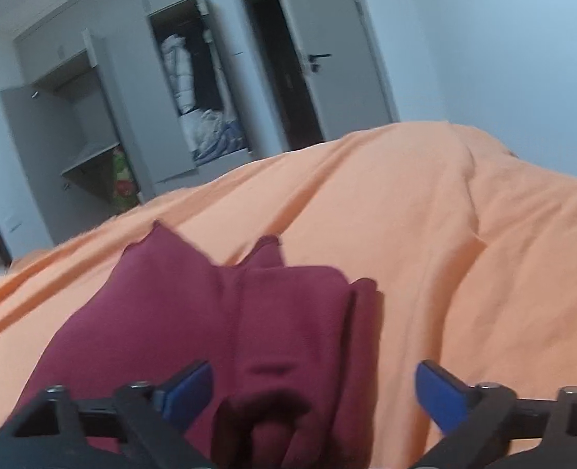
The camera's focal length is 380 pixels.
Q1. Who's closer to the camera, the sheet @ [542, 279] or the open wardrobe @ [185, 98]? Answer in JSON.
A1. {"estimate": "sheet"}

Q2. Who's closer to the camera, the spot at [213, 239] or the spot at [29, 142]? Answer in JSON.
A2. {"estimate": "spot at [213, 239]"}

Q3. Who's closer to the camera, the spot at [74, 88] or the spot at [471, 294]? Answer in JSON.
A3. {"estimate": "spot at [471, 294]"}

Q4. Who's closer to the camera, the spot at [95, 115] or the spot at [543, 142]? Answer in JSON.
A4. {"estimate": "spot at [543, 142]"}

